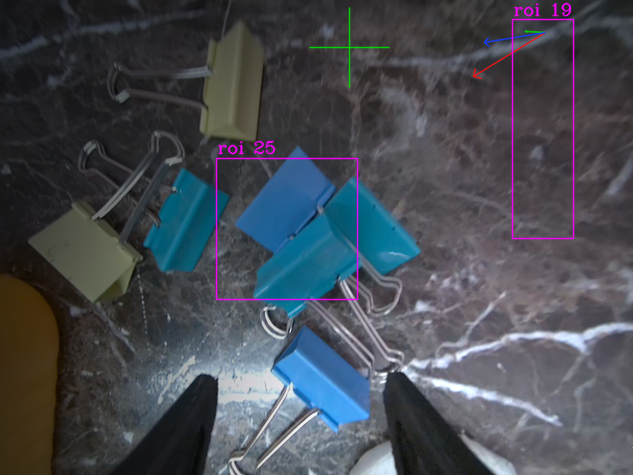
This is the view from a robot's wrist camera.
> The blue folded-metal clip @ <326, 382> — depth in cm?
14.4 cm
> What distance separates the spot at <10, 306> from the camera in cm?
13.8 cm
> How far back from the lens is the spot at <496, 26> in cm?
16.2 cm
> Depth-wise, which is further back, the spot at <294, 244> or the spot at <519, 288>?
the spot at <519, 288>
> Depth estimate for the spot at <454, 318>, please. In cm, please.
16.5 cm
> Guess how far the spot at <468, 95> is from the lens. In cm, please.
16.3 cm
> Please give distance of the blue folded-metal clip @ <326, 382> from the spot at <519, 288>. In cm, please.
12.3 cm
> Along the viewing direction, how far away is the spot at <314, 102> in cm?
16.2 cm
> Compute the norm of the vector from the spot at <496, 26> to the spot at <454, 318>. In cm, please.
16.0 cm
